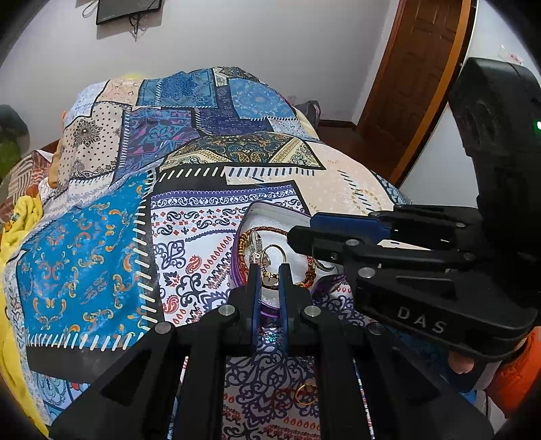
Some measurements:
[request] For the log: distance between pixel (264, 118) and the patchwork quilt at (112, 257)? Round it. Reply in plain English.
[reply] It comes to 54 centimeters.
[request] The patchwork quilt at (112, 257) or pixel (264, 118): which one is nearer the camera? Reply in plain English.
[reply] Looks like the patchwork quilt at (112, 257).
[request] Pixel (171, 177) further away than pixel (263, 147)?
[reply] no
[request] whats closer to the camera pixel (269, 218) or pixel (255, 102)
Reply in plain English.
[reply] Pixel (269, 218) sits closer.
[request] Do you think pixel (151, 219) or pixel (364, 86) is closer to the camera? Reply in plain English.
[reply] Pixel (151, 219), it seems.
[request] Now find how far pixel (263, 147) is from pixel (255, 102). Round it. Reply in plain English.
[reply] I'd say 41 centimeters.
